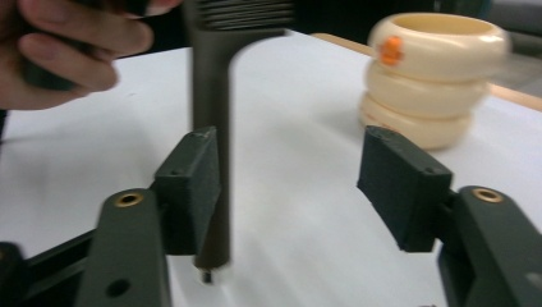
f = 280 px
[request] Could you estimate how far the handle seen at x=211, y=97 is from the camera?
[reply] 13.7 centimeters
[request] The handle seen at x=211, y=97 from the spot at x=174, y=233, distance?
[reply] 7.7 centimeters
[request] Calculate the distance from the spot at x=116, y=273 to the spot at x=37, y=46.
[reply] 14.7 centimeters
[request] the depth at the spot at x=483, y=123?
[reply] 29.4 centimeters
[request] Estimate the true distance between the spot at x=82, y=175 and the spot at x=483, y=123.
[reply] 39.4 centimeters
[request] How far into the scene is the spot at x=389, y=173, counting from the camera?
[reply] 8.9 centimeters
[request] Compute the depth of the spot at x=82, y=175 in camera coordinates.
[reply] 23.2 centimeters
